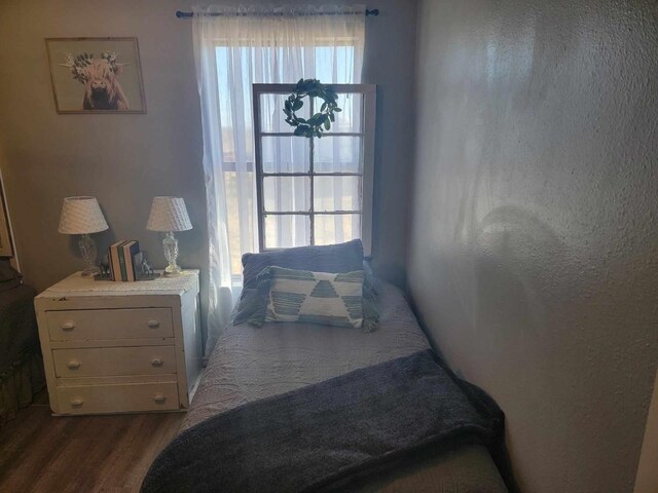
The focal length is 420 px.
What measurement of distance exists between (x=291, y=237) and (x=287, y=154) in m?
0.51

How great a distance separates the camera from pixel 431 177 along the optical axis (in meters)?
2.12

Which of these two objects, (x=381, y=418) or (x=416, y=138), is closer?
(x=381, y=418)

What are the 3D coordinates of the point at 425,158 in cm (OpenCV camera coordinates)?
(51, -47, 225)

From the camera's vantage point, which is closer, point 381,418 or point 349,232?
point 381,418

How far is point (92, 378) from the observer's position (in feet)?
7.60

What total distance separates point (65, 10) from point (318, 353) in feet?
7.65

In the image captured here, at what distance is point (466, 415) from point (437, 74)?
4.97ft

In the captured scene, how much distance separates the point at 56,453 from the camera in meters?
2.07

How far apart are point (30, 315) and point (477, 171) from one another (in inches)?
100

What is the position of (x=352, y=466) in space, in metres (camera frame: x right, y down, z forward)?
(0.06, 0.58, 1.11)

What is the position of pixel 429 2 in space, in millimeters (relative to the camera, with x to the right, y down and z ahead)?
(507, -1235, 2143)

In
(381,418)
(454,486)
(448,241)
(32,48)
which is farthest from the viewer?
(32,48)

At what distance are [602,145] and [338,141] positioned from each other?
188 cm

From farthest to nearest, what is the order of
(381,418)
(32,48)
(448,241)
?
(32,48)
(448,241)
(381,418)

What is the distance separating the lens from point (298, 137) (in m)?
2.53

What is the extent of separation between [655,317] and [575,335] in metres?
0.23

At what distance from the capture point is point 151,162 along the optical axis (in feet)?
8.44

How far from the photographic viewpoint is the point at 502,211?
4.06 feet

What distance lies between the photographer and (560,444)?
950 mm

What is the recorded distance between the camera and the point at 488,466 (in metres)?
1.16

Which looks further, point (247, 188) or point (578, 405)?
point (247, 188)

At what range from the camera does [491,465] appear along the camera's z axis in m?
1.17
